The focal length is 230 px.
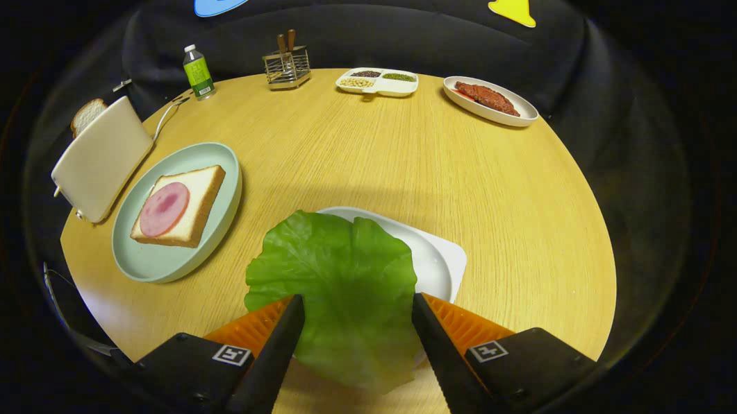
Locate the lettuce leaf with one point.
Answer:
(333, 283)

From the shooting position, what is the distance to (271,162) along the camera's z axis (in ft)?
0.87

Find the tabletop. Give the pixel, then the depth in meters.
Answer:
[396, 151], 0.276 meters

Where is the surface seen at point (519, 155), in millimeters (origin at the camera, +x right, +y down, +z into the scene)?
(229, -89, 282)

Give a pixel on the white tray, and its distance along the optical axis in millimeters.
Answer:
(444,262), 172 millimeters

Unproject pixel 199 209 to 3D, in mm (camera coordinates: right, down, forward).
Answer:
(-172, 2, 186)

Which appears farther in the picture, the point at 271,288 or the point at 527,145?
the point at 527,145

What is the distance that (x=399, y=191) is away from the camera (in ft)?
0.77

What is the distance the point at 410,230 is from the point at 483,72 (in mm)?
639

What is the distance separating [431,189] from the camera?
23.8cm

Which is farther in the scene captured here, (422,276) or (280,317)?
(422,276)

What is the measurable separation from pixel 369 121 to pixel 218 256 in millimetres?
286

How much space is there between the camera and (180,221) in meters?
0.17

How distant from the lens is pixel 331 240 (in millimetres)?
161

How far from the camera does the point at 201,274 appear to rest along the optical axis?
16.9cm

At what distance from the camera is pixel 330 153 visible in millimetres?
273

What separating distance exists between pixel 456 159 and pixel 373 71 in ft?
1.17

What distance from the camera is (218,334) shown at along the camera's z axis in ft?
0.26

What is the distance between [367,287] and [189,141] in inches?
16.63

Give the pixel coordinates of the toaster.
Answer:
(101, 158)

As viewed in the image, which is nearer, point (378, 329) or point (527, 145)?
point (378, 329)
